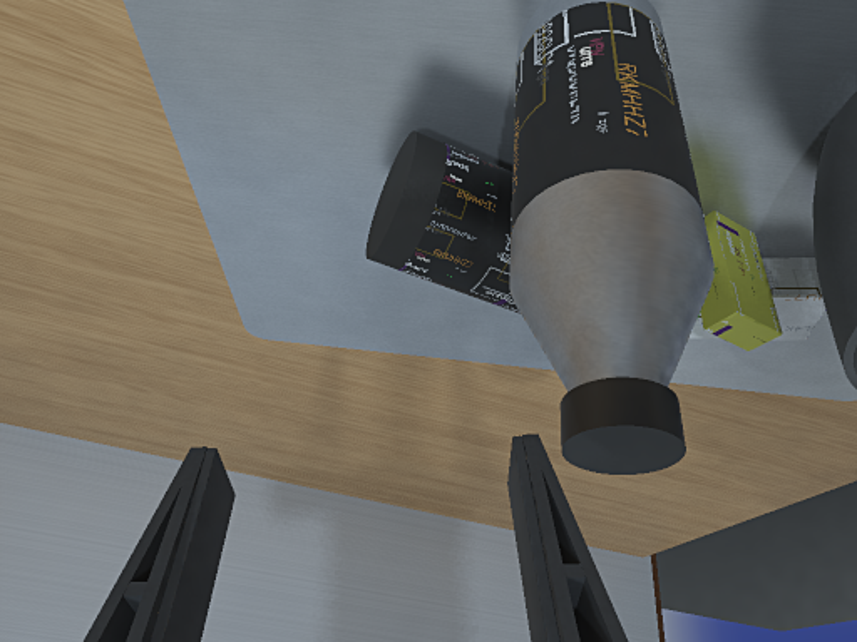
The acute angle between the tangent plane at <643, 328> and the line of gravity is 25 deg.
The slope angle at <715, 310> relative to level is 90 deg.
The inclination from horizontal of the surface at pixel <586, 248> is 65 deg.
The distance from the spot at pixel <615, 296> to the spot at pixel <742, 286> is 17 cm.
